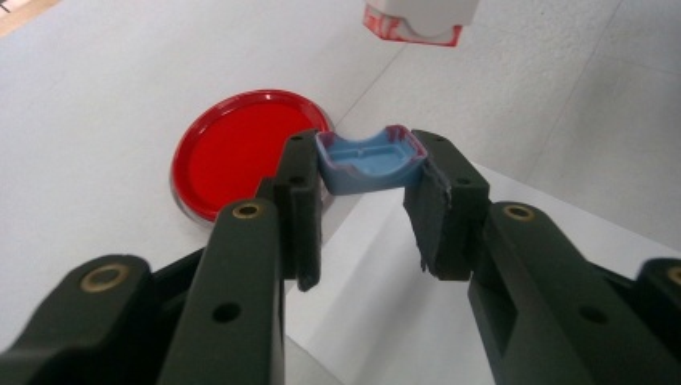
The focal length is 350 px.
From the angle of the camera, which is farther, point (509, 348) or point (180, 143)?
point (180, 143)

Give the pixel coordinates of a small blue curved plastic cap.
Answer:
[368, 161]

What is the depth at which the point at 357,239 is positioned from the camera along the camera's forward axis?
147mm

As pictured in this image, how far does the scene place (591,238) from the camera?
0.439 ft

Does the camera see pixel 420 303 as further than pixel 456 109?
No

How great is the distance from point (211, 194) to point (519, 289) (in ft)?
0.42

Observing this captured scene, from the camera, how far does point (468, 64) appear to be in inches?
7.60

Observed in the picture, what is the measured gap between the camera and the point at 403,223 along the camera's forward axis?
14.8 cm

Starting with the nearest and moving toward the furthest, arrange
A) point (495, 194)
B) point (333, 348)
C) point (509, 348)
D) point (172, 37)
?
point (509, 348)
point (333, 348)
point (495, 194)
point (172, 37)

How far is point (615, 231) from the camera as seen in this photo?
0.13 m

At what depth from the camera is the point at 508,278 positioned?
0.214ft

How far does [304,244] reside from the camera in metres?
0.08

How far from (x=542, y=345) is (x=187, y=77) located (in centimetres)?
23.2

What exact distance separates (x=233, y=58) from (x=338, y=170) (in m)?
0.17

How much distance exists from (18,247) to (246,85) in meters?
0.14

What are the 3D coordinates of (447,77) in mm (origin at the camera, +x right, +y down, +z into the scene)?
(58, -63, 190)

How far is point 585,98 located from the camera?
0.17 m

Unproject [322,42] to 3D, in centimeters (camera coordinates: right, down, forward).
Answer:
(-1.2, -9.6, 22.1)
